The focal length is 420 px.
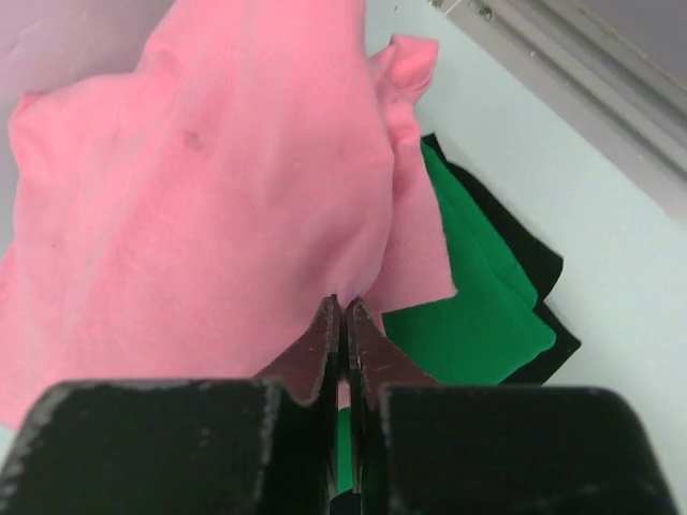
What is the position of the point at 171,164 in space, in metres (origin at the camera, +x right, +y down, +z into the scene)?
(-0.072, -0.037, 0.173)

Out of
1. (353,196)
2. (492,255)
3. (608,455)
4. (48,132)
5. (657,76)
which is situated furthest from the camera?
(657,76)

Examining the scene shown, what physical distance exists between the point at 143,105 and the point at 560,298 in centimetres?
24.7

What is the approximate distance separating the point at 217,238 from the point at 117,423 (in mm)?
138

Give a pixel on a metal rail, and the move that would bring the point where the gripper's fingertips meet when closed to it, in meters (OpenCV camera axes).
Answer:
(580,75), offset (0.159, -0.136, 0.130)

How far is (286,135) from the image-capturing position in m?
0.16

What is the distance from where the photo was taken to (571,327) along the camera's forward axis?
9.60 inches

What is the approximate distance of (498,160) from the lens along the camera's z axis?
262 millimetres

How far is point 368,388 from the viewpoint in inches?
2.85

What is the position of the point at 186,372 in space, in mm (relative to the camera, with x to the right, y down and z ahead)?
(-62, 46, 162)

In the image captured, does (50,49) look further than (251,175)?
Yes

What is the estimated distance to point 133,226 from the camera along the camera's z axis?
17.2 centimetres

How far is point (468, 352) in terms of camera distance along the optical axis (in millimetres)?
169

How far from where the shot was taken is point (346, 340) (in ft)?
0.35

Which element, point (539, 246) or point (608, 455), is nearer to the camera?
point (608, 455)

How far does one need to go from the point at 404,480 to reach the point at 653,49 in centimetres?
33.7

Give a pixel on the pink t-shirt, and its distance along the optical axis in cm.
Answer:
(193, 193), 17.0 cm

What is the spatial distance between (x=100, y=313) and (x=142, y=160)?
0.07 m

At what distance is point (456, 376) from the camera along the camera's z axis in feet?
0.55
